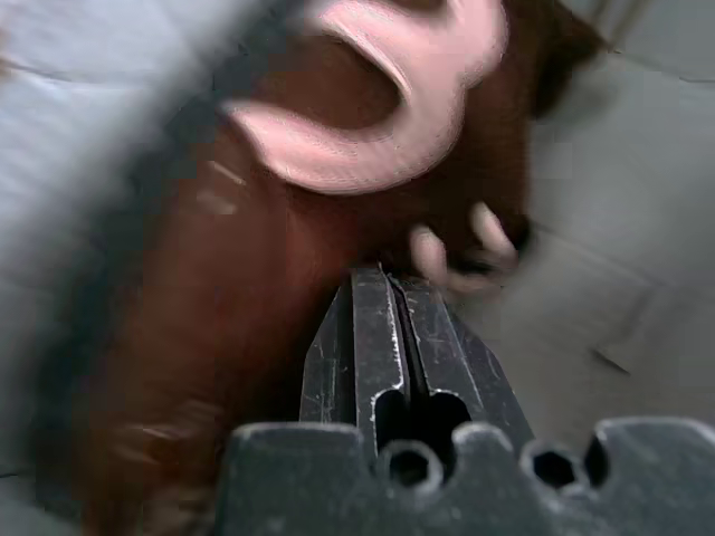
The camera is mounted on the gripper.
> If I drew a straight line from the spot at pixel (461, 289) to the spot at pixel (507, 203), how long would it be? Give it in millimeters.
24 mm
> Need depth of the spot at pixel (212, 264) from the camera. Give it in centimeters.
8.5 cm
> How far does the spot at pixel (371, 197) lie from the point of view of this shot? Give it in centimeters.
9.8 cm
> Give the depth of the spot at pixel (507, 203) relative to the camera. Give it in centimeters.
10.3 cm
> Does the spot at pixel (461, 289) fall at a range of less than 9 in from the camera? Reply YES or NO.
YES
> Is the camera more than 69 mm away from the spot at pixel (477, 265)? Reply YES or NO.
YES
